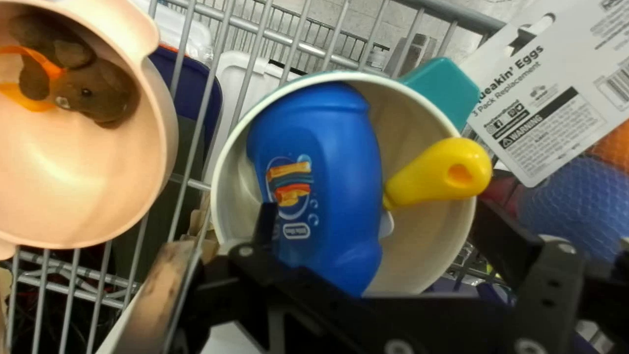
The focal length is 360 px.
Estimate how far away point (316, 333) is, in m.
0.080
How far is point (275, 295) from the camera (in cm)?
9.2
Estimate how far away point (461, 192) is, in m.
0.152
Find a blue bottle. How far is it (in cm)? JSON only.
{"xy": [313, 153], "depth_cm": 15.6}
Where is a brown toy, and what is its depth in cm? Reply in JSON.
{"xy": [92, 90], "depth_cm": 17.8}
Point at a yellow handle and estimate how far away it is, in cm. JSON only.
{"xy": [446, 173], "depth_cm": 15.1}
